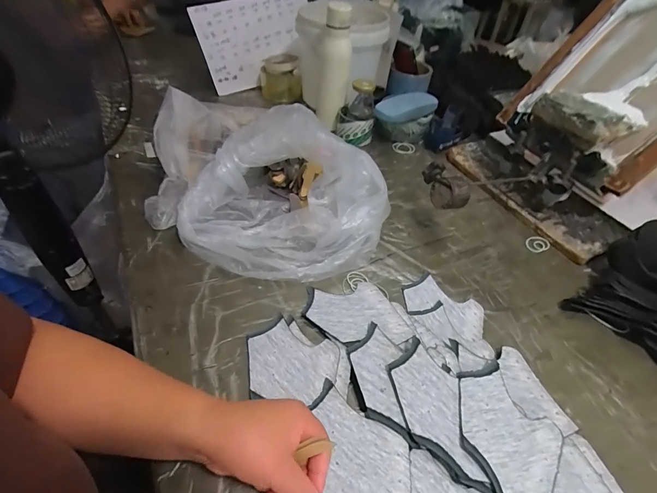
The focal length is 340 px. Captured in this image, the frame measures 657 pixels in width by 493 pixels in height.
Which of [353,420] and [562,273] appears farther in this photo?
[562,273]

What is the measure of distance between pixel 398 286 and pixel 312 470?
0.272 meters

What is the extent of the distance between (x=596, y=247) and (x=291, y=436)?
1.843 ft

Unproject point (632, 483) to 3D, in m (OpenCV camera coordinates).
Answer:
(0.303, 0.236, 0.342)

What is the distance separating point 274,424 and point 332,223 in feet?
0.984

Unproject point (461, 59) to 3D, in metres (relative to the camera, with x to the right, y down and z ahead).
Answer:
(0.437, -0.614, 1.131)

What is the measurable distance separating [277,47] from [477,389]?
908 mm

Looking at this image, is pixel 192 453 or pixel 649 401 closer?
pixel 192 453

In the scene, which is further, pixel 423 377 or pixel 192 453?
pixel 423 377

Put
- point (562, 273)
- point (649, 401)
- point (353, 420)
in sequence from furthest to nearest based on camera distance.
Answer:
point (562, 273)
point (649, 401)
point (353, 420)

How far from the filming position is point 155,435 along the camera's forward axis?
0.895 feet

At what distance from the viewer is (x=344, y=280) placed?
1.647 ft

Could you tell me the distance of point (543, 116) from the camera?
571 millimetres

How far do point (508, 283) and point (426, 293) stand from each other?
134 mm

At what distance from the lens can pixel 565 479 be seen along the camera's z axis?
1.101ft

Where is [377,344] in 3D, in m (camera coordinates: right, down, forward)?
(0.060, 0.118, 0.416)

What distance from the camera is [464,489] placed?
324mm

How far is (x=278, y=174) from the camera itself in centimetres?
61.2

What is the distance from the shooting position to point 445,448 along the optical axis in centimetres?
33.7

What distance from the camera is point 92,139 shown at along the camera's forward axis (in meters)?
0.989

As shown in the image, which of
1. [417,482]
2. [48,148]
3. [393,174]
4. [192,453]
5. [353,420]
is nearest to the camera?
[192,453]

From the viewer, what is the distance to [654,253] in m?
0.505

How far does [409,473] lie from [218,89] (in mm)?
920
